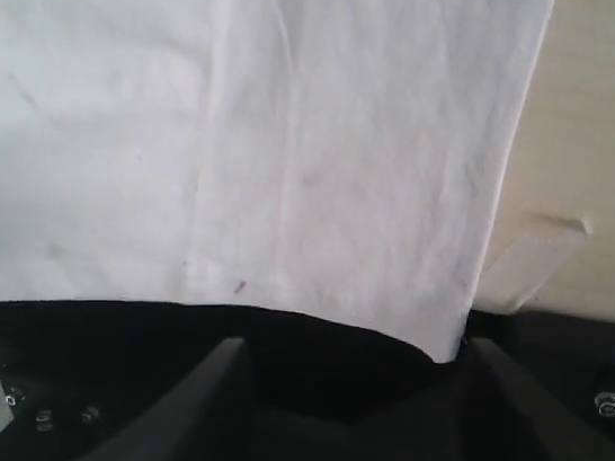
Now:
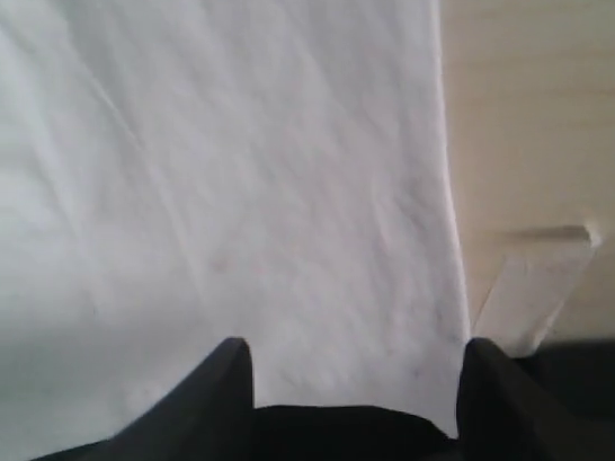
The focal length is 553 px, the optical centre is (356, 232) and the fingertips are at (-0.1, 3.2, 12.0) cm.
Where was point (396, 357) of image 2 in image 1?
[413, 291]
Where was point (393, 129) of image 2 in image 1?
[484, 113]
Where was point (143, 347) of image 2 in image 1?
[218, 230]
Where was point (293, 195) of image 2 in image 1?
[389, 141]
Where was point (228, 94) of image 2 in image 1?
[373, 54]
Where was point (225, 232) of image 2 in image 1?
[325, 155]
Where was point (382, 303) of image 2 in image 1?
[420, 243]
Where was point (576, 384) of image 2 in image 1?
[542, 335]
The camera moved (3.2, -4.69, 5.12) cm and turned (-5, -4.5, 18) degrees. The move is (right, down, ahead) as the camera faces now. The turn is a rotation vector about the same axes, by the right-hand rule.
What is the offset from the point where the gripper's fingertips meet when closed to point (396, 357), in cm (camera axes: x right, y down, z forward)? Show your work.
Same point in image 1: (413, 291)
Lens distortion: small
With the camera's turn undone = (413, 291) rotated by (5, 4.5, -18) degrees = (464, 216)
Shift in y = 216 - 357 = -141 px
Pixels from centre = 216 - 232 = -16 px
Depth = (focal length * move down - pixels from centre * move ahead) / shift = (553 * (-4.69) - (-16) * 5.12) / (-141) = (-2593.57 - (-81.92)) / (-141) = -2511.65 / (-141) = 17.8 cm
Right of the camera = (x - centre x) * depth / focal length = (396 - 356) * 17.8 / 553 = 1.3 cm
Down from the camera = (y - centre y) * depth / focal length = (357 - 232) * 17.8 / 553 = 4.0 cm
Offset = (right, down, depth) - fingertips = (1.3, 4.0, 17.8) - (-0.1, 3.2, 12.0) = (1.4, 0.8, 5.8) cm
Between the fingers? no
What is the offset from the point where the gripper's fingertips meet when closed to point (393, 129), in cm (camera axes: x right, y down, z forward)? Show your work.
Same point in image 1: (484, 113)
Lens distortion: small
With the camera's turn undone = (484, 113) rotated by (5, 4.5, -18) degrees = (481, 17)
Shift in y = 17 - 129 = -112 px
Pixels from centre = 17 - 232 = -215 px
Depth = (focal length * move down - pixels from centre * move ahead) / shift = (553 * (-4.69) - (-215) * 5.12) / (-112) = (-2593.57 - (-1100.8)) / (-112) = -1492.77 / (-112) = 13.3 cm
Right of the camera = (x - centre x) * depth / focal length = (393 - 356) * 13.3 / 553 = 0.9 cm
Down from the camera = (y - centre y) * depth / focal length = (129 - 232) * 13.3 / 553 = -2.5 cm
Offset = (right, down, depth) - fingertips = (0.9, -2.5, 13.3) - (-0.1, 3.2, 12.0) = (1.0, -5.7, 1.3) cm
Between the fingers? no
